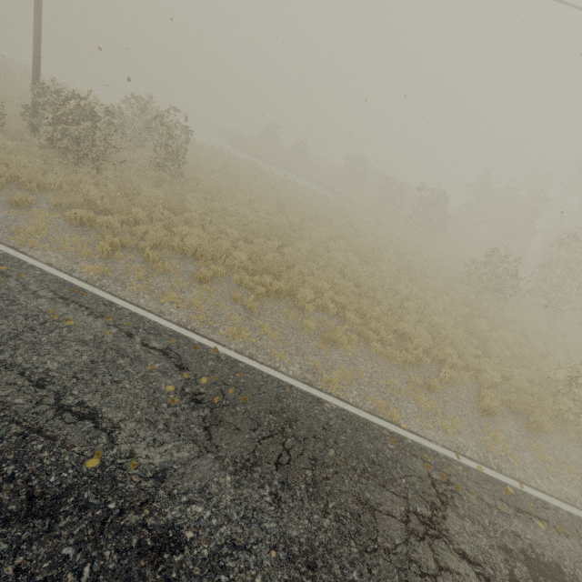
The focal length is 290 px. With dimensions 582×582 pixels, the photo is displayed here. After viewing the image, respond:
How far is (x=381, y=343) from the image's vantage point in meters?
8.97

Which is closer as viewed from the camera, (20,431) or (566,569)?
(20,431)

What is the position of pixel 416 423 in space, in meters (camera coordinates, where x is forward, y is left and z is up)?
(6.69, -2.88, -3.04)

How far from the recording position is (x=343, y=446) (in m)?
5.38

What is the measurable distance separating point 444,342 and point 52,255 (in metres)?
11.5

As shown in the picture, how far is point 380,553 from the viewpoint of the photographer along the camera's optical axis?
4.13 m

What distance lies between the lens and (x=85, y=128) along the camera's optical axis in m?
11.0

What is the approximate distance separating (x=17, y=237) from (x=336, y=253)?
413 inches

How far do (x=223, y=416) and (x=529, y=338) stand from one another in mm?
14235

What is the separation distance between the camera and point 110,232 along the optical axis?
9086 mm

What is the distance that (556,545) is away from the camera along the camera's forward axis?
16.9ft

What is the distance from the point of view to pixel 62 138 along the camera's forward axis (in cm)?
1213

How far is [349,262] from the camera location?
13.1 m

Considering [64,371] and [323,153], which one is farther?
[323,153]

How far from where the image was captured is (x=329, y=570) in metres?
3.79

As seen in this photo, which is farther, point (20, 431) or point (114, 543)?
point (20, 431)

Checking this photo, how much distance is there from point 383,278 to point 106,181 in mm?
11690

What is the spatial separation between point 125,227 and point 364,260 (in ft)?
33.7

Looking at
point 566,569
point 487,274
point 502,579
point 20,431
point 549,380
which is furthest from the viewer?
point 487,274

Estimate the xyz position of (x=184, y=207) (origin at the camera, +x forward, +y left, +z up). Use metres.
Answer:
(11.48, 4.22, 3.28)

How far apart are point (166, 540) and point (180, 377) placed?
8.02 ft

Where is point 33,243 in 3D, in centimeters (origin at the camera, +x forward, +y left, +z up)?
(736, 652, 121)

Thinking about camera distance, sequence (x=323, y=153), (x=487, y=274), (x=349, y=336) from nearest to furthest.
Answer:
(x=349, y=336)
(x=487, y=274)
(x=323, y=153)
